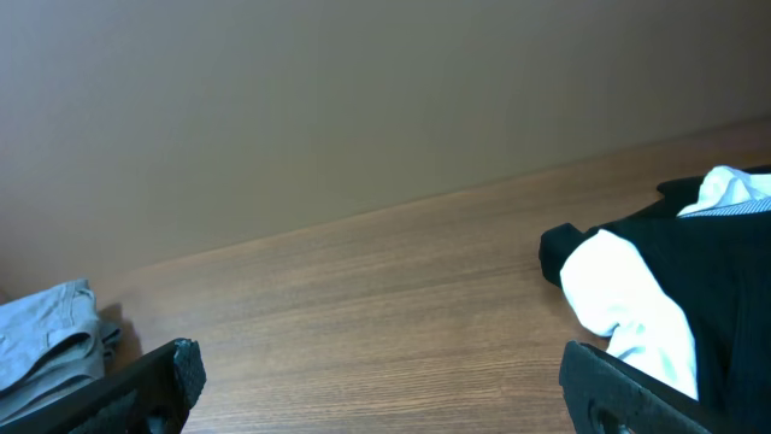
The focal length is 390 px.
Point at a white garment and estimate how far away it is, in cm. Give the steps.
Location: (619, 301)
Edges: (609, 343), (669, 298)
Size in pixels = √((669 - 609)² + (343 - 298)²) = 75 px
Physical size ≈ 5.3 cm
Depth = focal length · physical size / size in pixels = 390 · 5.3 / 75 = 27.6 cm
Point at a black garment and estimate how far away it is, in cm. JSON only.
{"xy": [705, 253], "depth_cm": 32.0}
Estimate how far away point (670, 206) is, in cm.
40.7
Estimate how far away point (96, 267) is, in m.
0.791
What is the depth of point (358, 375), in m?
0.345
